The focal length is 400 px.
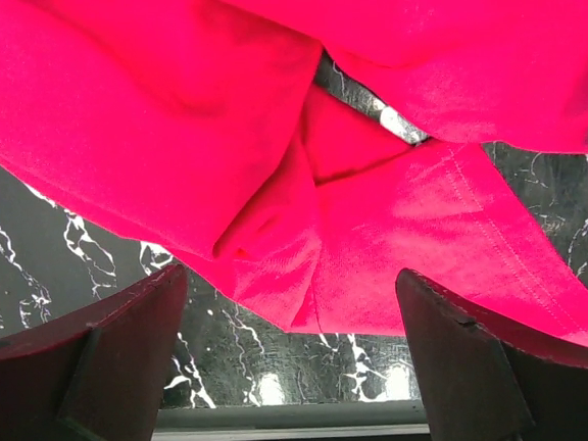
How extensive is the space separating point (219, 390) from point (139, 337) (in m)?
0.198

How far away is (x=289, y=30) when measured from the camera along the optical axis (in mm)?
184

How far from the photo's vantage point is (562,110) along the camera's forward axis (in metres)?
0.188

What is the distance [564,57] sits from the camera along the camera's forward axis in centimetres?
17.6

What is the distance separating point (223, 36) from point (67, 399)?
158mm

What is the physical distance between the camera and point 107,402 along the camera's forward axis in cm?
9.4

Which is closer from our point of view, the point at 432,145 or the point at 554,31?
the point at 554,31

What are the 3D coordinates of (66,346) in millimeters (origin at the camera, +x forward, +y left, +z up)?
(79, 45, -25)

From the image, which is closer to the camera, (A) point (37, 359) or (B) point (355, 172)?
(A) point (37, 359)

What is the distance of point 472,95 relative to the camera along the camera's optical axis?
0.183 m

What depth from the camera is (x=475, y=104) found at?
0.611 feet

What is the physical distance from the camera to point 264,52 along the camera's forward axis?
0.603 feet

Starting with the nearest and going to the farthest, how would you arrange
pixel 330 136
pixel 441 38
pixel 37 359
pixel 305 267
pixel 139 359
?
pixel 37 359
pixel 139 359
pixel 441 38
pixel 330 136
pixel 305 267

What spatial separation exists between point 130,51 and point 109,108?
0.098ft

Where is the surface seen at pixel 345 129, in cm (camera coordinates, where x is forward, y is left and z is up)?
(21.2, -2.7, 4.8)

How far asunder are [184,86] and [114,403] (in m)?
0.139

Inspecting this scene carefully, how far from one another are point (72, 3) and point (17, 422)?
193mm

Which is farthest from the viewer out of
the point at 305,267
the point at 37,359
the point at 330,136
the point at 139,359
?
the point at 305,267

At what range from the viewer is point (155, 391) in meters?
0.125

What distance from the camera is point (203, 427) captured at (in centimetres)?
29.9

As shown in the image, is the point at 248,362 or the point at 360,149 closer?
the point at 360,149

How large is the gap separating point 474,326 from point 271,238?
0.128 m

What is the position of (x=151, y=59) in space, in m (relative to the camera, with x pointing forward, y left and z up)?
(0.187, 0.067, 0.075)
